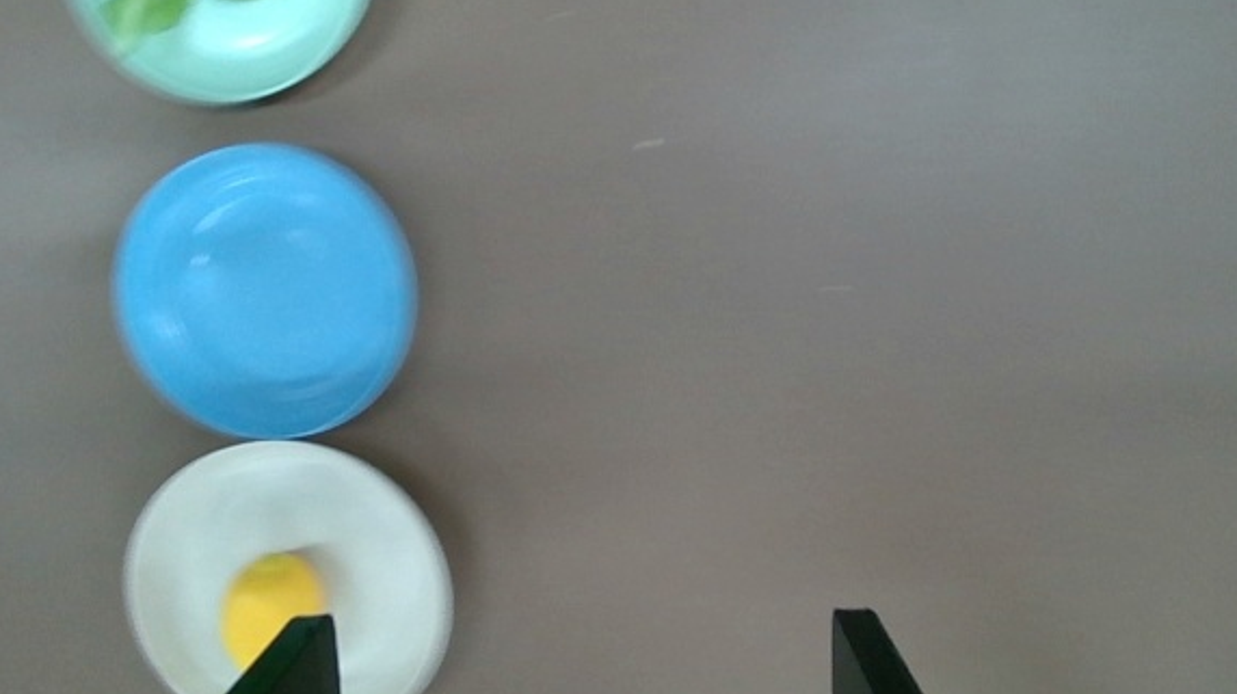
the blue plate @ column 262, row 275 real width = 7.9 in
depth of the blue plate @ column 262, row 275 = 22.3 in
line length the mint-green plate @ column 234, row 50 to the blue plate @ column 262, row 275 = 5.8 in
